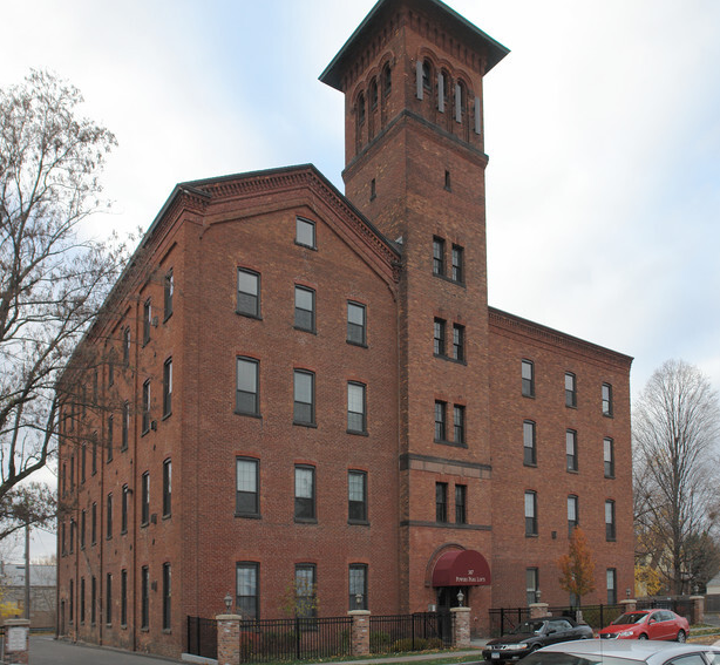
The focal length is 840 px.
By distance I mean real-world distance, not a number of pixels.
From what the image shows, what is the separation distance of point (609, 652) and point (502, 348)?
3157 cm

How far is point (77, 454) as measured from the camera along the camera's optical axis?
43.5 m

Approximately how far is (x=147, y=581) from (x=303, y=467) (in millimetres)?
6719

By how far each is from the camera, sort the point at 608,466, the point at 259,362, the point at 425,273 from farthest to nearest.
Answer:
the point at 608,466 → the point at 425,273 → the point at 259,362

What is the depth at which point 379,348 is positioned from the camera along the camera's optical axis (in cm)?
3243

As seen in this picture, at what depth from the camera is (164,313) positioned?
1167 inches

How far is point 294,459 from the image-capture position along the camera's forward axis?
94.3ft

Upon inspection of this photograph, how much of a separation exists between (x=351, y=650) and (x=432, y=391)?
36.7 feet

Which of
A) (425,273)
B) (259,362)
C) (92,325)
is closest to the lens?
(92,325)

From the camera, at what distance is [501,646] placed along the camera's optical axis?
946 inches

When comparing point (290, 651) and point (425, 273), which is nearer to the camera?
point (290, 651)

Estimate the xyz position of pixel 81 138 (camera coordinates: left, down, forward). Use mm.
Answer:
(7764, -5395, 23371)

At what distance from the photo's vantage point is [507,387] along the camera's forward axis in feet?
126

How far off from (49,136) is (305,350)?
11.3m

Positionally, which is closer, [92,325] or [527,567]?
[92,325]

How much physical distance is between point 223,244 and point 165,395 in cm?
554

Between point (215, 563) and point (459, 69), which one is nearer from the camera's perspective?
point (215, 563)

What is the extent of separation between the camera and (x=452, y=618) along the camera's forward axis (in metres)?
29.8

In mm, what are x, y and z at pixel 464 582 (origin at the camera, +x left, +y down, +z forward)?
(-3857, 9178, 30673)

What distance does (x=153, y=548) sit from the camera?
28.5 m

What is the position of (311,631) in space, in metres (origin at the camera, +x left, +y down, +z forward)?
(1.53, 9.42, 26.35)

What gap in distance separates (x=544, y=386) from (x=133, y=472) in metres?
19.8

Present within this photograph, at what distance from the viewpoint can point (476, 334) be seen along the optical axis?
3561cm
